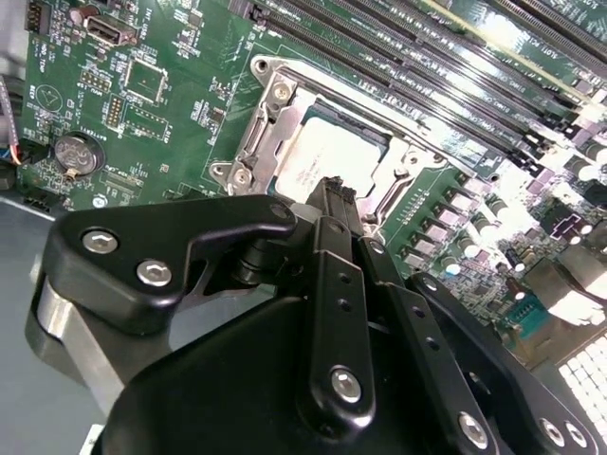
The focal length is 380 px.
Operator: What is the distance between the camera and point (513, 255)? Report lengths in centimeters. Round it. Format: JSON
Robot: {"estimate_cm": 21}
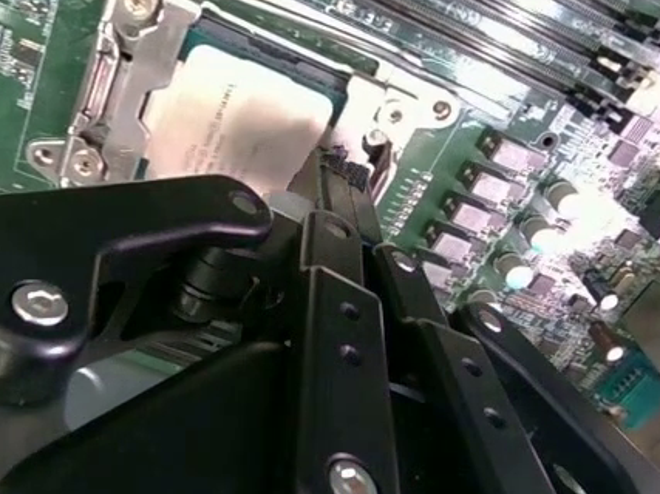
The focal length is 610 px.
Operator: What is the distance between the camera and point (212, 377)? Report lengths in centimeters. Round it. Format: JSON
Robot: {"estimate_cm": 8}
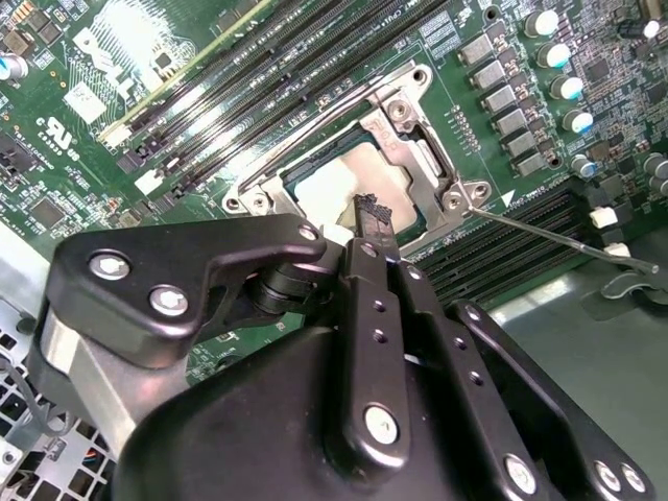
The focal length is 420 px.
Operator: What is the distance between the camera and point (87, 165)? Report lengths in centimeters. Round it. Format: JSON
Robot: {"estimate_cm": 18}
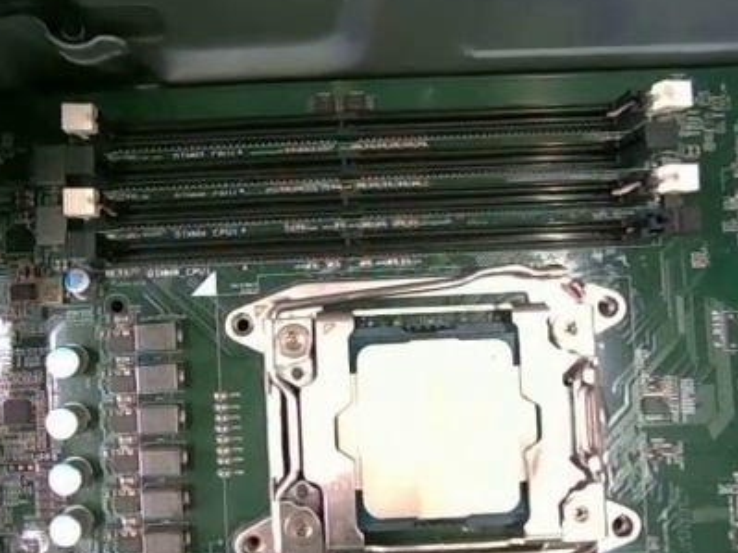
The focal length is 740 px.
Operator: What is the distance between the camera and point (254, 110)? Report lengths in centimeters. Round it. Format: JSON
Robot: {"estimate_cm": 19}
